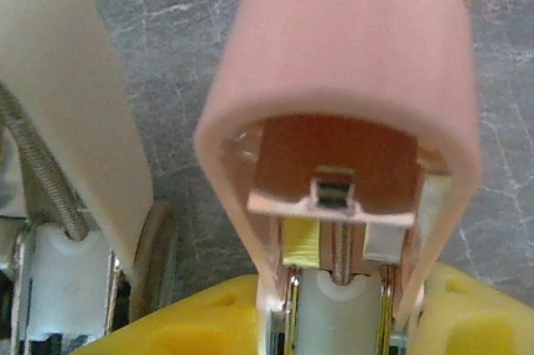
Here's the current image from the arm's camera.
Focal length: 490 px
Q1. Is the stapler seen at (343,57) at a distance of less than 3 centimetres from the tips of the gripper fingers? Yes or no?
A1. No

